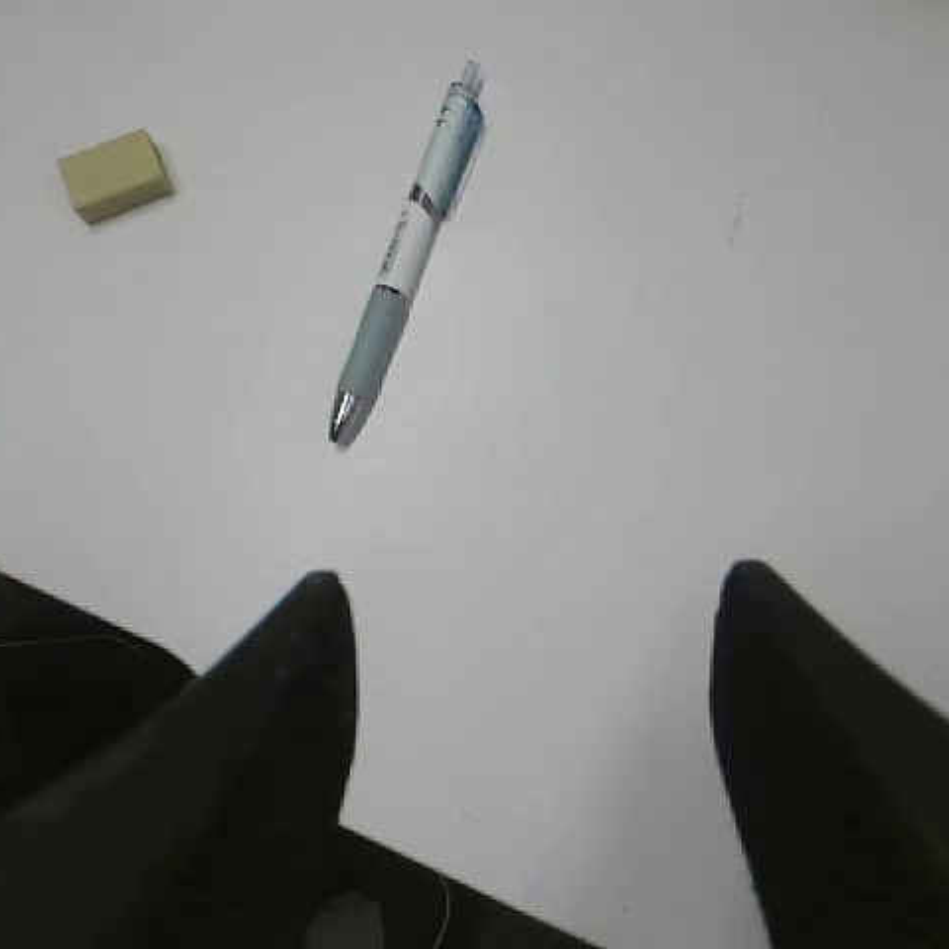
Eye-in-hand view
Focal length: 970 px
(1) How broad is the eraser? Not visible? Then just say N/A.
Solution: 2.3 cm.
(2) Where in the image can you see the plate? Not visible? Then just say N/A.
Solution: N/A
